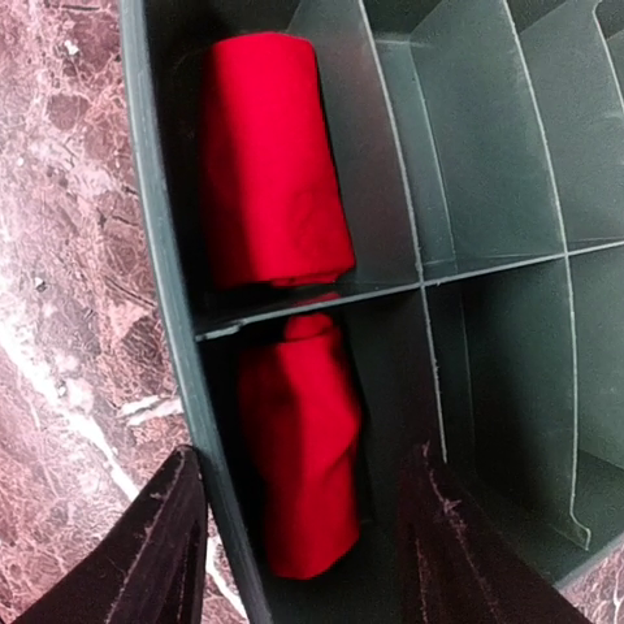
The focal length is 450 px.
Would you say the thin green divider at (611, 278) is to the right of my fingertips? Answer yes or no.
Yes.
If the robot picked up the bright red soft fabric sock at (273, 213), would it need to carry it left or right to reach the dark green plastic divided tray at (529, 148)?
right
Relative to where the dark green plastic divided tray at (529, 148) is in the frame, is the thin green divider at (611, 278) up or down?
down
